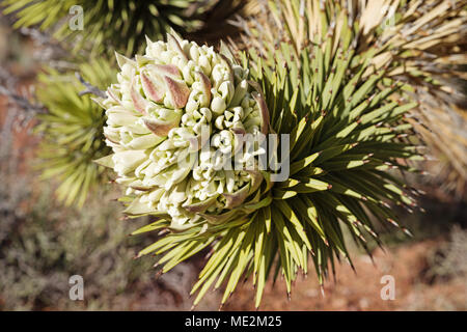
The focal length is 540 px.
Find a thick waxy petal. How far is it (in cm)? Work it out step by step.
Pixel: (263, 112)
Edge pixels: (258, 93), (267, 133)
Size in pixels = √((267 − 258)² + (133 − 93)²) = 41 px
Real size ≈ 4.4 cm
Distance = focal length × real size ÷ size in pixels = 540 × 4.4 ÷ 41 = 58.0 cm
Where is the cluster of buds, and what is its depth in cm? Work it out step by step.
Pixel: (184, 132)
Edge pixels: (163, 43), (209, 221)
Size in pixels = √((209 − 163)² + (221 − 43)²) = 184 px
Real size ≈ 20.0 cm
Distance = focal length × real size ÷ size in pixels = 540 × 20.0 ÷ 184 = 58.7 cm
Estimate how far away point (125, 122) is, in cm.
58.5
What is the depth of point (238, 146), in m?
0.58
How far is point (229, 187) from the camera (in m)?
0.58
